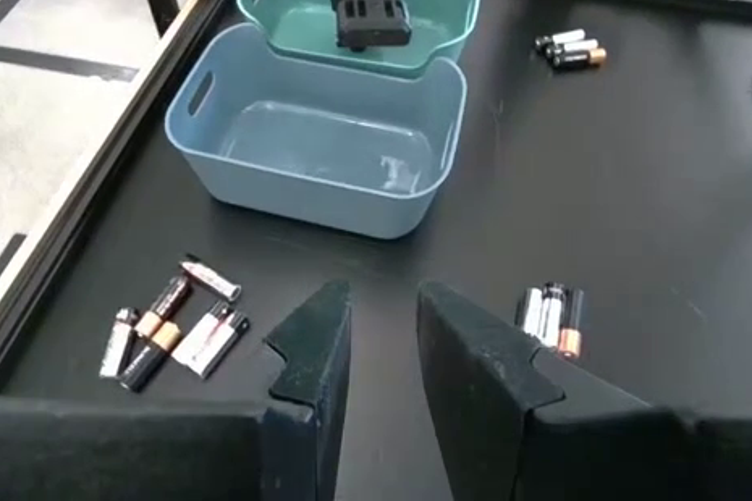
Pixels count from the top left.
Is the dark cylindrical battery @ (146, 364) sitting left or right of the blue bin @ (316, 143) in the photo?
Answer:
left
Would moving the gripper ahead by 40 cm leave its fingertips short of the dark cylindrical battery? True or false?
Answer:
false
Gripper should approach the dark cylindrical battery. Up or down in the image?
Answer:
down
